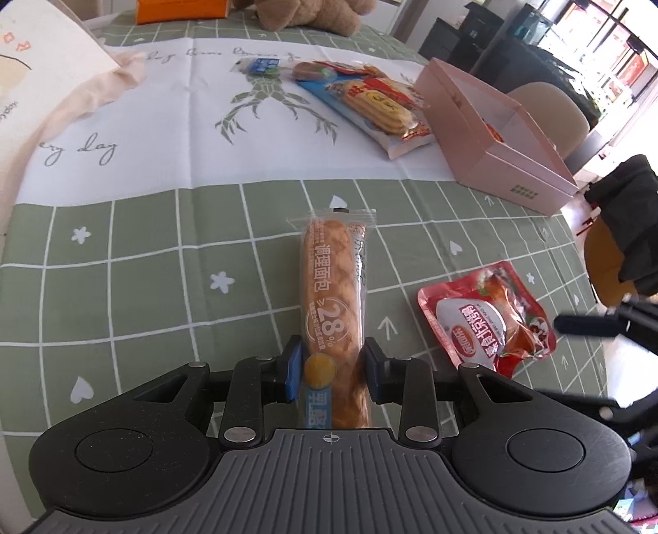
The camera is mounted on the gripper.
Operator: Estimate the distance between the camera and point column 403, row 346.
Robot: 18.9 cm
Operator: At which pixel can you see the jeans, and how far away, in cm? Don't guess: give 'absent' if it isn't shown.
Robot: absent
Operator: Is it the case that the red sauce pouch is closer to the camera than point column 356, row 299? Return a boolean. Don't guess: give 'absent' if it isn't shown.
Robot: false
Operator: please estimate depth for point column 260, row 26
Robot: 37.2 cm
Operator: Any open pink box in view? Return a boolean.
Robot: true
Operator: Give me the range from the camera to the teddy bear. Don't guess: give 'absent' if it isn't shown.
Robot: 36.9 cm
Operator: The green checked tablecloth at column 123, row 267: less than 20 cm from camera? Return a boolean. Don't guess: give 'absent' if it isn't shown.
Robot: true
